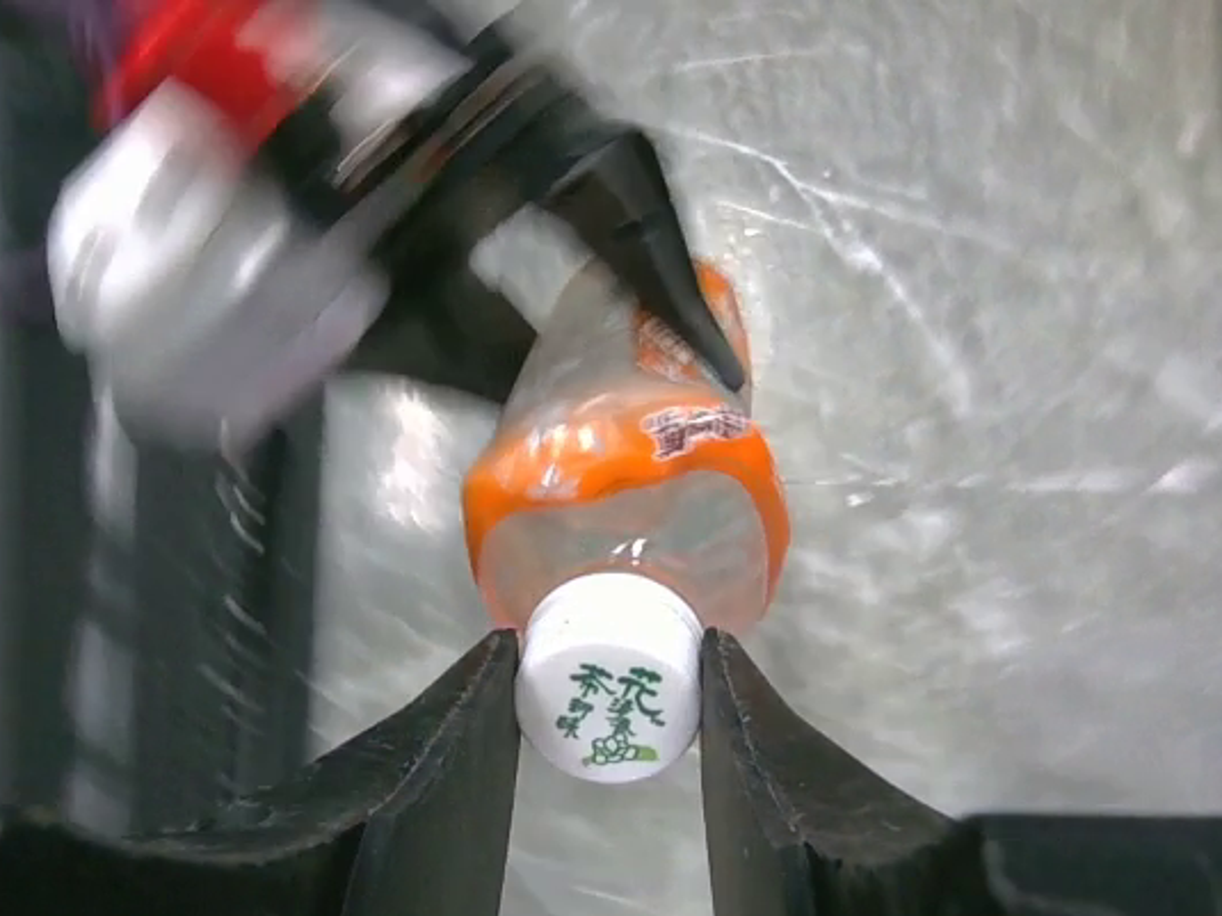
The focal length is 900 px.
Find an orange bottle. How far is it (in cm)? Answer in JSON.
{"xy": [626, 496], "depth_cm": 16.7}
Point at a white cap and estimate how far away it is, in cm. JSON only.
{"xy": [611, 640], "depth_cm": 13.2}
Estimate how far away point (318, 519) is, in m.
0.425
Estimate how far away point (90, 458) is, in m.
0.418
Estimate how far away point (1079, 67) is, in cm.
45.8
